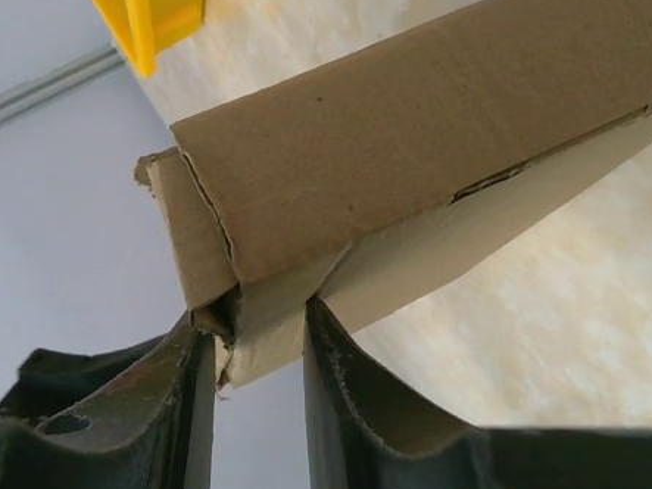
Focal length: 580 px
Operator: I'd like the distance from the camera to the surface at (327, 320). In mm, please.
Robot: 125 mm.
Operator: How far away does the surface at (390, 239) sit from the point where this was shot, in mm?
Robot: Around 108 mm.
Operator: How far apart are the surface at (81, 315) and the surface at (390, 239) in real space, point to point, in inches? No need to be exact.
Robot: roughly 31 in
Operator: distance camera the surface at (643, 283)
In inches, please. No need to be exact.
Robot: The depth is 8 in.
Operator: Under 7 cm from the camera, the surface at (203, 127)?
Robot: Nope.
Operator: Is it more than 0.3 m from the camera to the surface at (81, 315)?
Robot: Yep.
